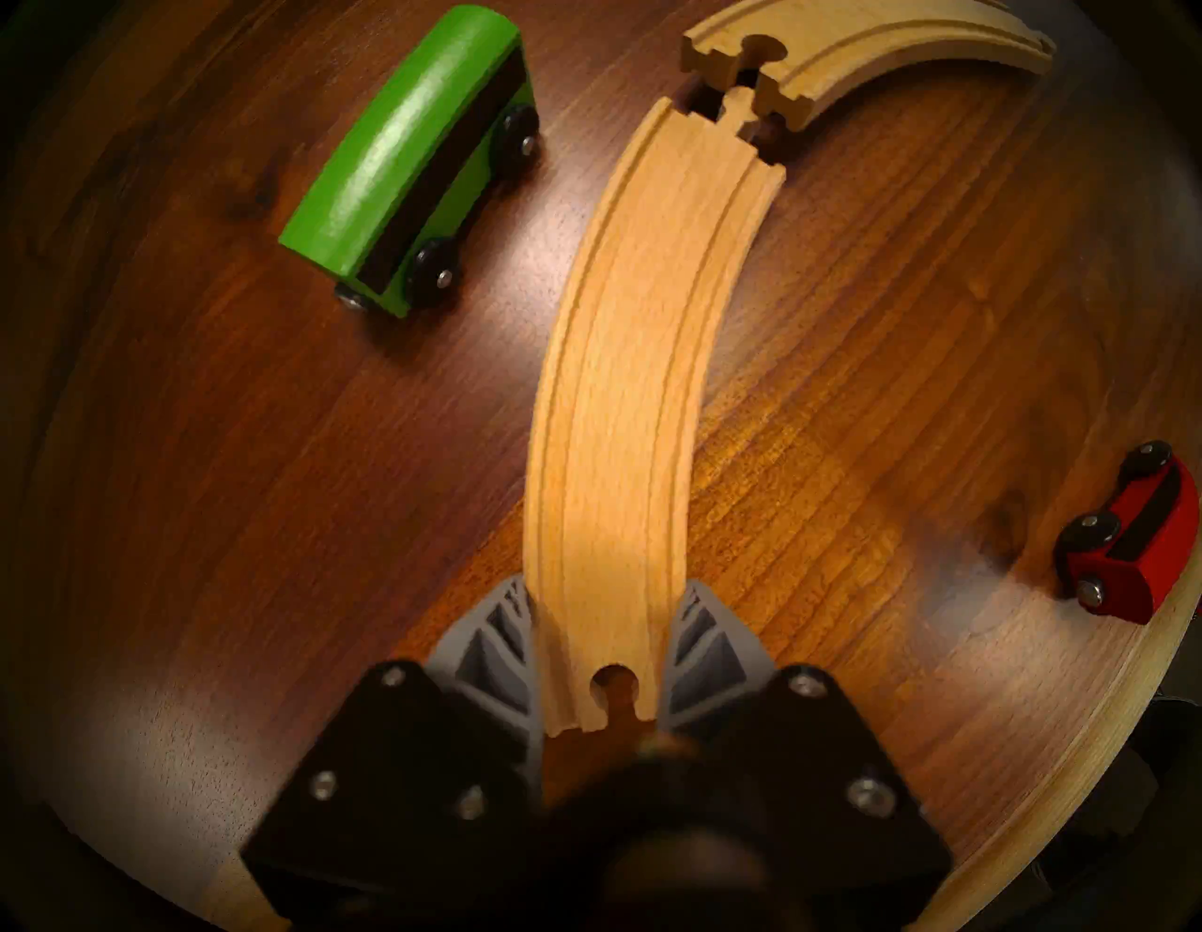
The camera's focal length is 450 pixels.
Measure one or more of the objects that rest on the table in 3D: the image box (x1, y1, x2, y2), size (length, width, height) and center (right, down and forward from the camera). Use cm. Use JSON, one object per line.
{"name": "green toy train car", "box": [279, 6, 539, 317], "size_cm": [7.3, 2.8, 3.7], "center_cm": [-4.0, -7.1, 10.4]}

